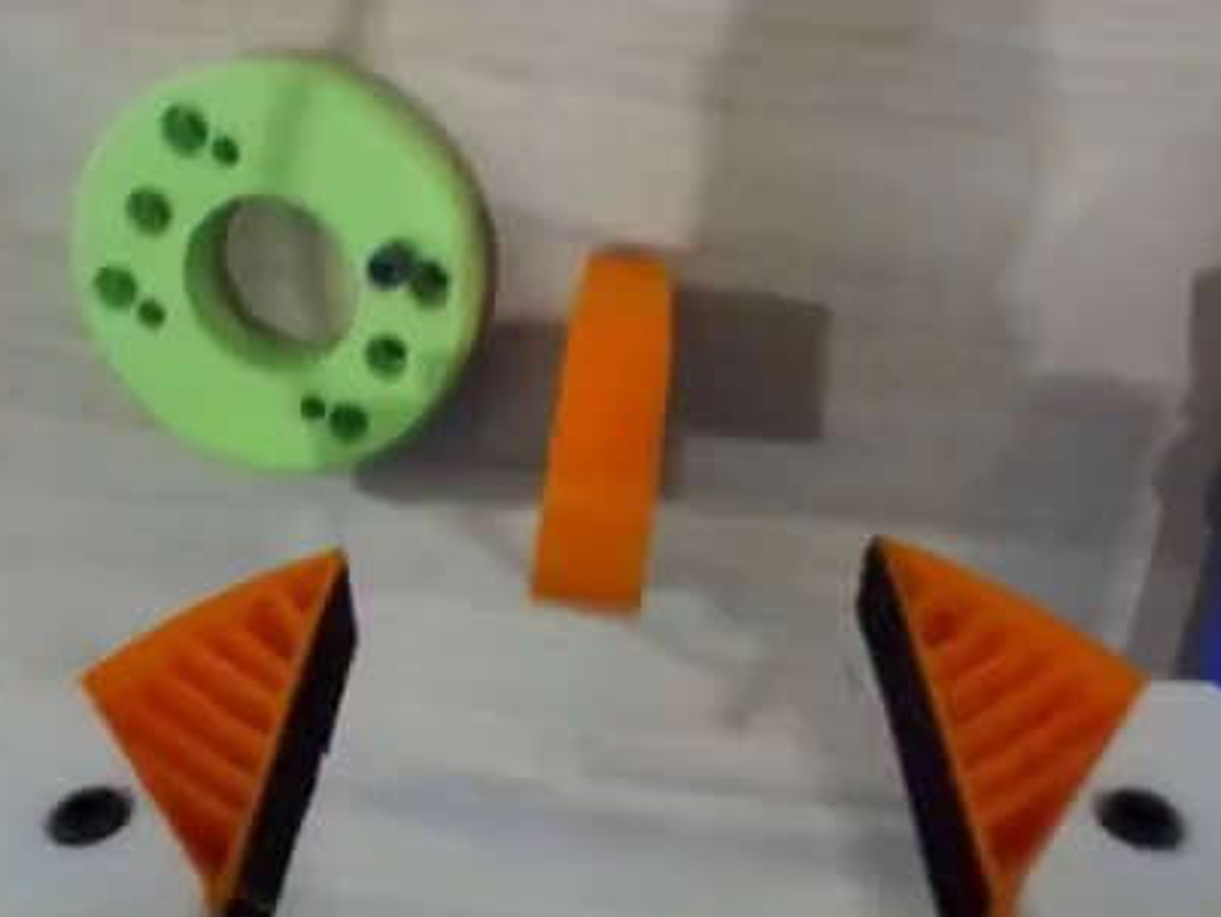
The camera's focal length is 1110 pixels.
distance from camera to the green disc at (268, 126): 22.6 centimeters
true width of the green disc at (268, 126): 8.6 centimeters
